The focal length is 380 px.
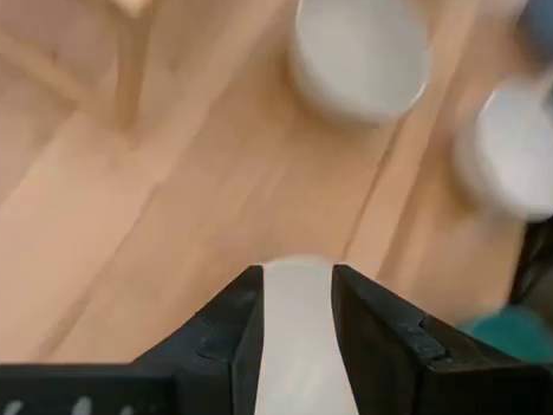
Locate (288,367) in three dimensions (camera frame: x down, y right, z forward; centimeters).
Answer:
(14.6, 1.1, 34.8)

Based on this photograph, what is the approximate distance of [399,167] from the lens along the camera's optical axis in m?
0.44

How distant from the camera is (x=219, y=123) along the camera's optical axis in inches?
14.29

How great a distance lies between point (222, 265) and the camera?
0.34 meters

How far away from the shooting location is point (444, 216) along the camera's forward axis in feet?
1.50

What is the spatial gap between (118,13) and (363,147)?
0.955 feet

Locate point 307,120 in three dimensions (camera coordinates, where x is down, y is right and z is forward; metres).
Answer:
(-0.091, 0.032, 0.403)

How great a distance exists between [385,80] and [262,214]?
19.4 centimetres

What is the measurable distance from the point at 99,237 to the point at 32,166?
2.96 inches

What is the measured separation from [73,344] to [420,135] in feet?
1.37

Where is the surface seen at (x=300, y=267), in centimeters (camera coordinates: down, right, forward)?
(5.7, 2.3, 36.5)

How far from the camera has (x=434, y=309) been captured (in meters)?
0.43

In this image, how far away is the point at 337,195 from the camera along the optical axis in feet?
1.32

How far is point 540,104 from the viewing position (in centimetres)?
45.5

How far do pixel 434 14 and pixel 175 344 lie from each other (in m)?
0.57

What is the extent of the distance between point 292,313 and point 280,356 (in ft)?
0.13

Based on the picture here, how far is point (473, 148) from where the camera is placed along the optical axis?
411mm

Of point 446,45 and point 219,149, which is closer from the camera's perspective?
point 219,149

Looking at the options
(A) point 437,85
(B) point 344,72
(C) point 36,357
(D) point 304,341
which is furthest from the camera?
(A) point 437,85

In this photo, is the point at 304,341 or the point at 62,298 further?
the point at 304,341

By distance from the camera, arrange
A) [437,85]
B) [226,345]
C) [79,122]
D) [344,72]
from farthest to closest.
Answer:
1. [437,85]
2. [344,72]
3. [79,122]
4. [226,345]

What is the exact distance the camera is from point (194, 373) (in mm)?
36

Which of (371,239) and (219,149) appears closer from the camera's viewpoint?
(219,149)
